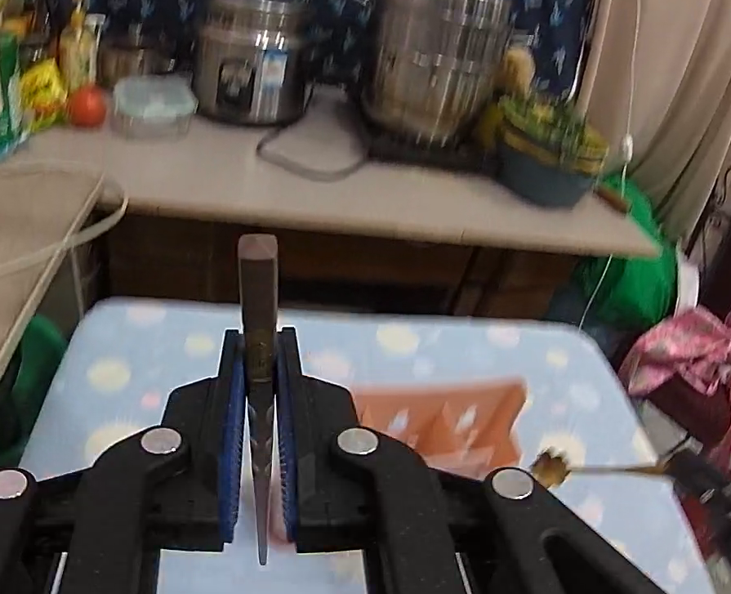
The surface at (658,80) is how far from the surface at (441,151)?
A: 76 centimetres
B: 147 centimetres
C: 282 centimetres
A
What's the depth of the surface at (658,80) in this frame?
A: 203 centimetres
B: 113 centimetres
B
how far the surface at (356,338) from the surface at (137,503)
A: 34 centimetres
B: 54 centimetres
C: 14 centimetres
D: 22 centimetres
B
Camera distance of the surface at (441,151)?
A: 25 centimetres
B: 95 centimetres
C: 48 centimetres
B
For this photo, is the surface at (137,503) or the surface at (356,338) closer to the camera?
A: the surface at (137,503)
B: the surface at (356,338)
A
